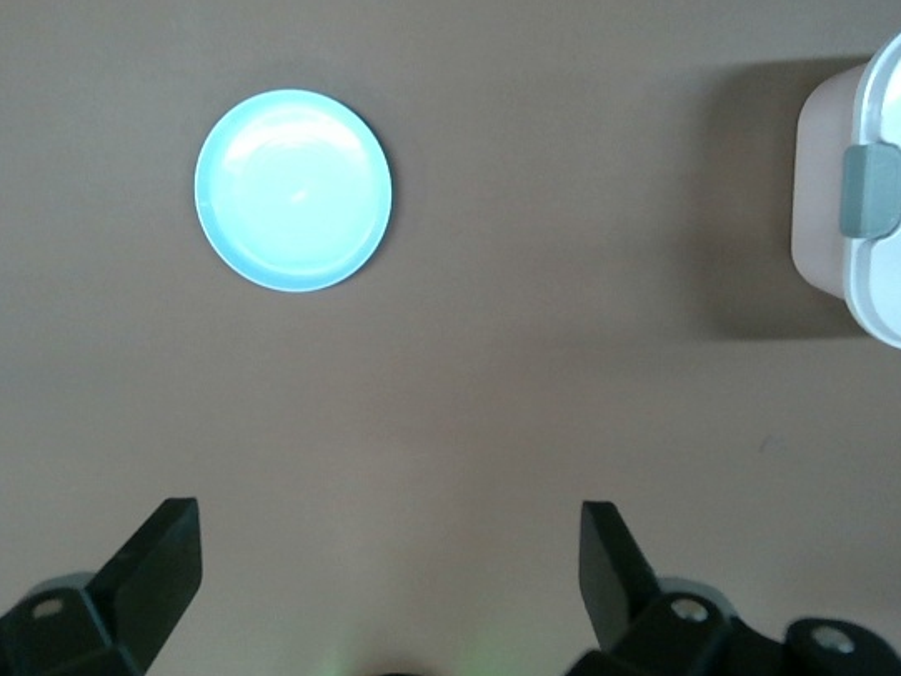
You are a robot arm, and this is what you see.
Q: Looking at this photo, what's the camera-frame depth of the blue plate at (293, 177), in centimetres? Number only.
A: 60.5
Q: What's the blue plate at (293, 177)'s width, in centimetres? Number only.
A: 18.3
